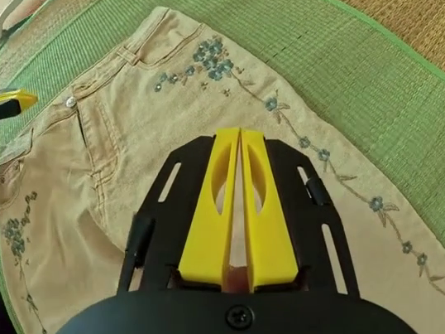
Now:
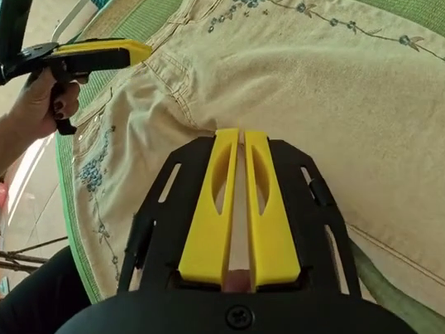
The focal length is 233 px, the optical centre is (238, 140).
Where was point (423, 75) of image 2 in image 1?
[370, 254]
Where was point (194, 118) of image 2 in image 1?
[112, 233]
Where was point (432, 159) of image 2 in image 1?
out of view
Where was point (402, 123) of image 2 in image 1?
hidden
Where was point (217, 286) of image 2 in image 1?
on the gripper
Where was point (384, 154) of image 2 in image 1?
hidden
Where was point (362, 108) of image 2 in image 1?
hidden
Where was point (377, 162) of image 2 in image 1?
out of view
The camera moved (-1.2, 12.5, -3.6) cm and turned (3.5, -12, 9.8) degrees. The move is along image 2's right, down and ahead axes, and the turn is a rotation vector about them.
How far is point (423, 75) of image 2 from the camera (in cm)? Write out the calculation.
Match in image 1: (370, 254)
Lens distortion: too large to triangulate
Depth ≈ 15.1 cm
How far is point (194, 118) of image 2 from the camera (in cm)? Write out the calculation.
Match in image 1: (112, 233)
Lens distortion: too large to triangulate
Depth ≈ 22.1 cm
